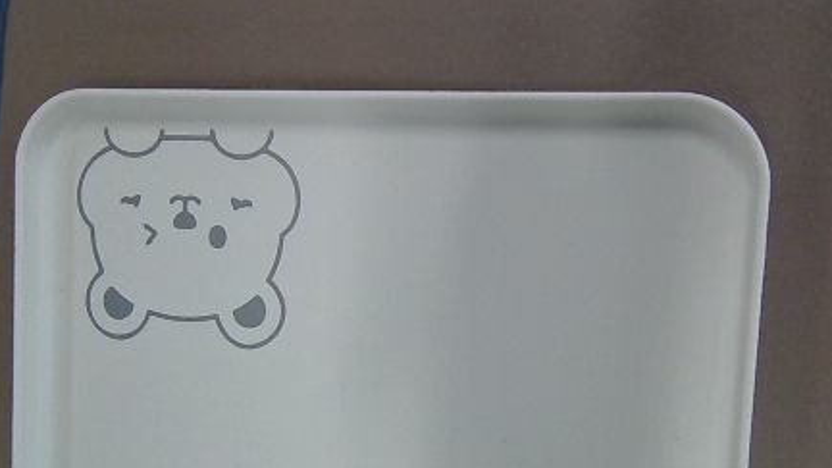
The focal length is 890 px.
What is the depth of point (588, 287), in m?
0.341
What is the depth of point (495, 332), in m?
0.350
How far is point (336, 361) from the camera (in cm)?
36.6
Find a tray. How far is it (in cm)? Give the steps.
Position in the image: (384, 370)
Endpoints: (13, 382), (753, 395)
Size in the image = sqrt((753 - 13)**2 + (395 - 382)**2) = 740 px
True size ~ 30.9 cm
Distance = focal length * true size / size in the image = 890 * 30.9 / 740 = 37.2 cm
